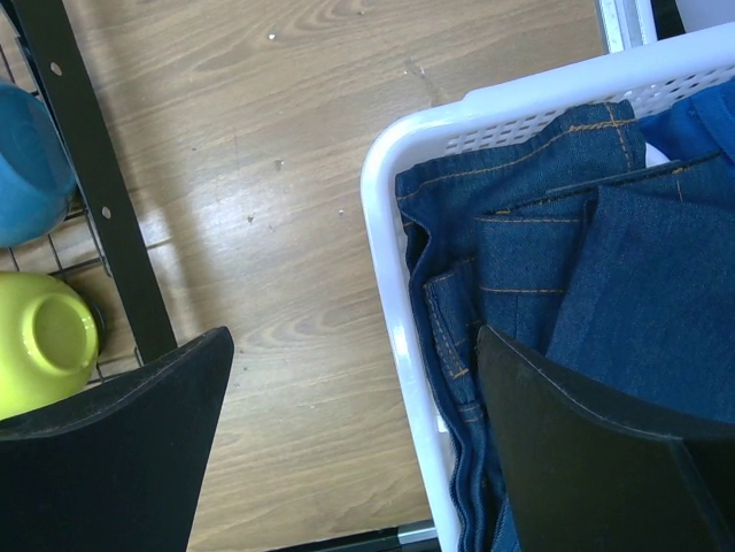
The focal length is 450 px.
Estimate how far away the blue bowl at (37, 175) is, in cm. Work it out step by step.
True size ≈ 9.0 cm
Edge pixels: (37, 100), (37, 236)
Size in the image = 236 - 100 = 136 px
Distance from the camera = focal length · true size / size in the image = 450 · 9.0 / 136 = 29.8 cm
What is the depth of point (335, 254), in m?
0.349
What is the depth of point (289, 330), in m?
0.363
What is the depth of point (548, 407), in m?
0.089
